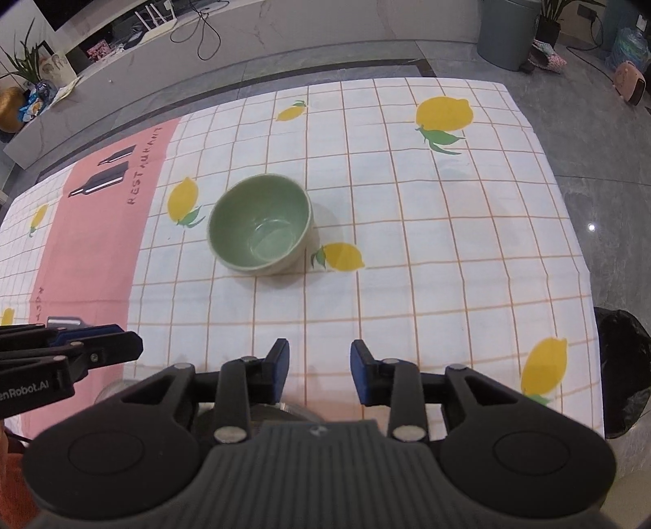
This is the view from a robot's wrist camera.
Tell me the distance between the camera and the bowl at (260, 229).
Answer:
12.1in
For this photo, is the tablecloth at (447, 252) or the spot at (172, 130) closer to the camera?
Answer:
The tablecloth at (447, 252)
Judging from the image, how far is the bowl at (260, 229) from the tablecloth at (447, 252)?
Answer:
7.4in
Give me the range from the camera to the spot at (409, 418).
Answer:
2.5in
